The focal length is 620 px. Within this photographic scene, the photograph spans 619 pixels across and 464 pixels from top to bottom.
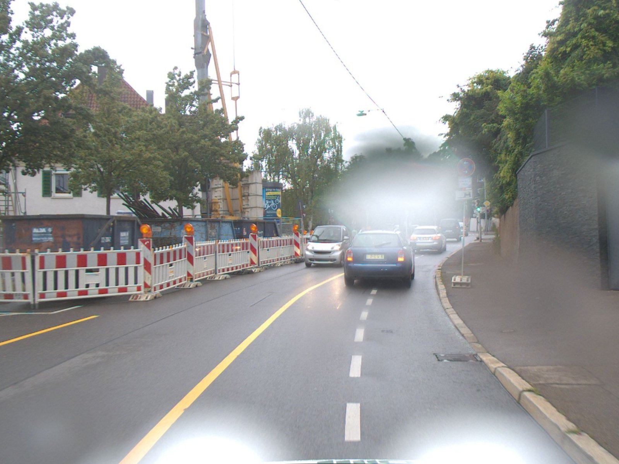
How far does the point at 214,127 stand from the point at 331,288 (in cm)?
1192

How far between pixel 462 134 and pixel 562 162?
9.19m

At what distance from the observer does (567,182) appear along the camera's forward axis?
45.7 feet

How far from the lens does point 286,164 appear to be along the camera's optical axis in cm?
5727

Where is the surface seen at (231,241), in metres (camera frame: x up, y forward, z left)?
(-0.30, 21.68, 2.67)

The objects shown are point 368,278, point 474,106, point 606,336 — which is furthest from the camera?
point 474,106

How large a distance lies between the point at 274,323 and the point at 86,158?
11.0 metres

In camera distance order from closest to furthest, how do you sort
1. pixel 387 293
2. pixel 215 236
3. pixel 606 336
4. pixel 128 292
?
pixel 606 336
pixel 128 292
pixel 387 293
pixel 215 236

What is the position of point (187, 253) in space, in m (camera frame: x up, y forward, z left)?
(-0.50, 15.91, 3.08)

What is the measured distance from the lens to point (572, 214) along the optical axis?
1374 centimetres

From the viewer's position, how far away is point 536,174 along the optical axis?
591 inches

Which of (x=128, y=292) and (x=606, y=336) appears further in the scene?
(x=128, y=292)

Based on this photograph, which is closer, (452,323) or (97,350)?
(97,350)

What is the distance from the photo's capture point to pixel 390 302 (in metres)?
12.9

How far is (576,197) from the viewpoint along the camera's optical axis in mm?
13379

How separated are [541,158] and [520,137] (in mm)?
3693

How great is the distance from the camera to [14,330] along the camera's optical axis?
31.9 ft

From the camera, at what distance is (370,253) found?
1494cm

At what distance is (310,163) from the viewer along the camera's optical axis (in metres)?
54.9

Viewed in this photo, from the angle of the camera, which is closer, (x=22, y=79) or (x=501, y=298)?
(x=501, y=298)

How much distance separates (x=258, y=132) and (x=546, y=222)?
46433mm

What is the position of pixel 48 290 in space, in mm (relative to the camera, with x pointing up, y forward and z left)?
(-1208, 13812, 5661)

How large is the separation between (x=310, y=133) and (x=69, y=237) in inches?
1761
